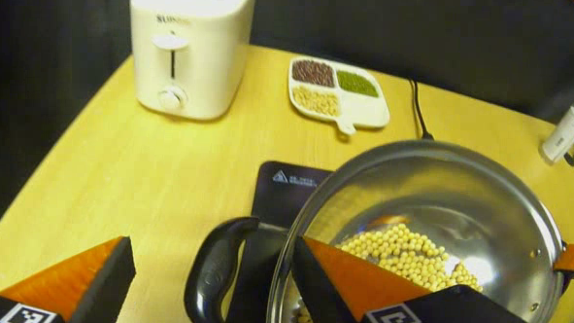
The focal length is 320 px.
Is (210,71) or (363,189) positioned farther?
(210,71)

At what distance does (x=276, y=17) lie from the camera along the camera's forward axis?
0.46 m

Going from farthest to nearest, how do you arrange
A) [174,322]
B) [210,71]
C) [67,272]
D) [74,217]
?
[210,71], [74,217], [174,322], [67,272]

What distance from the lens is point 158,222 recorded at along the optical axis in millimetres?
265

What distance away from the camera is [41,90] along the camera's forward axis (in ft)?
1.22

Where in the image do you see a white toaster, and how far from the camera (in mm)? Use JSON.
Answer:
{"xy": [193, 45], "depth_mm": 264}

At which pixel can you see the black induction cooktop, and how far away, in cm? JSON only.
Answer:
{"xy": [285, 190], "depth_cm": 28.0}

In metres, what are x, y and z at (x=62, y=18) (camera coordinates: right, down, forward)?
(-0.342, -0.247, 0.340)

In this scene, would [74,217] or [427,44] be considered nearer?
[74,217]

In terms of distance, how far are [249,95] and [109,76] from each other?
1.011 ft

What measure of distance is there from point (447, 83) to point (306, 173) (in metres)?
0.44

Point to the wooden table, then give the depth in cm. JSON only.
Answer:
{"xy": [115, 185], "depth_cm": 27.5}

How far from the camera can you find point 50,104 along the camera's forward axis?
0.41 m

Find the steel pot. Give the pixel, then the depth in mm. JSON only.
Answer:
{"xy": [444, 214], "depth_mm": 246}

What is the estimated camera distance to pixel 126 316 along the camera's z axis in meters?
0.20

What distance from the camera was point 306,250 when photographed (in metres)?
0.14

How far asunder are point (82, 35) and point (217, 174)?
38.5 centimetres

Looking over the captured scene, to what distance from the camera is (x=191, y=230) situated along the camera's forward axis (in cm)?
27.0

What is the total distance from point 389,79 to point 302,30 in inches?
7.46

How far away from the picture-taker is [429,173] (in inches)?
8.81

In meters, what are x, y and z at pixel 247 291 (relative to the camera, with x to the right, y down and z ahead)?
(-0.024, 0.113, 0.217)
